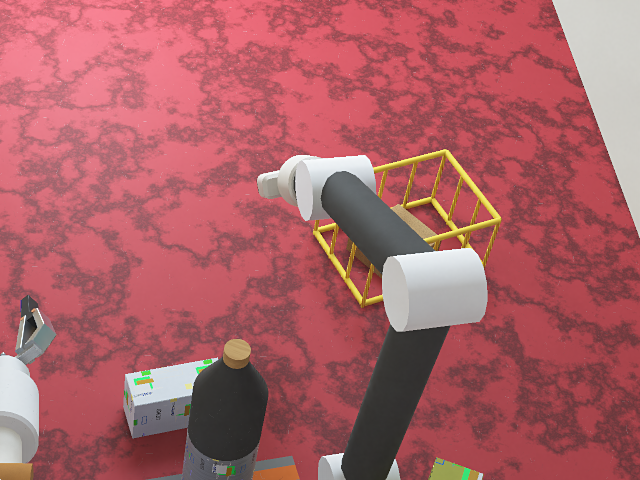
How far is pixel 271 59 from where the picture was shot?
229.3 cm

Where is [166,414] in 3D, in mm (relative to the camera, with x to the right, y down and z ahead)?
(-201, 229, 1691)

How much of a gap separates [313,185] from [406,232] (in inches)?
9.32

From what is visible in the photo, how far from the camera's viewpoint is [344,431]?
5.788 ft

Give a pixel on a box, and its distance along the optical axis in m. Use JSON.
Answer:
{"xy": [160, 398], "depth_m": 1.668}

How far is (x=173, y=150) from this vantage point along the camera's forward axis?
2096 millimetres

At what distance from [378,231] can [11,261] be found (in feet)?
2.379

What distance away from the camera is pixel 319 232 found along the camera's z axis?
6.577 feet

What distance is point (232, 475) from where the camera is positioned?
1546 mm

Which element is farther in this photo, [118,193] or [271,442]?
[118,193]

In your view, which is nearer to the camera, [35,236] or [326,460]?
[326,460]

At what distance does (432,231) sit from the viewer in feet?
6.585

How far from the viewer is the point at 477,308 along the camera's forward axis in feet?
4.112

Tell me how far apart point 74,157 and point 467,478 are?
892 mm

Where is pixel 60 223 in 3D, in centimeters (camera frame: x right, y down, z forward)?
(-39.2, -2.5, 195.1)

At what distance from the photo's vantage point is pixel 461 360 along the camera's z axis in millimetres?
1881

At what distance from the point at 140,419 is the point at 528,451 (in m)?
0.536
